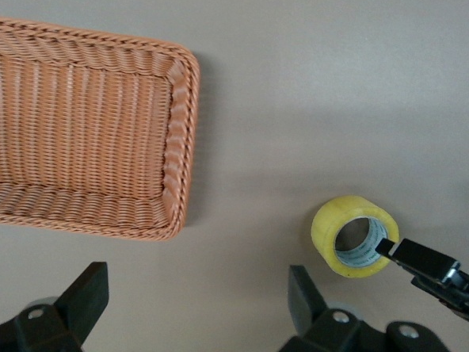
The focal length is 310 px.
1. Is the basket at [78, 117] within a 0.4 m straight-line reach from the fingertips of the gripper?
Yes
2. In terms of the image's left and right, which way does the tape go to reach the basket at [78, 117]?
Left
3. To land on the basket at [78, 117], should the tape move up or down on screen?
Up
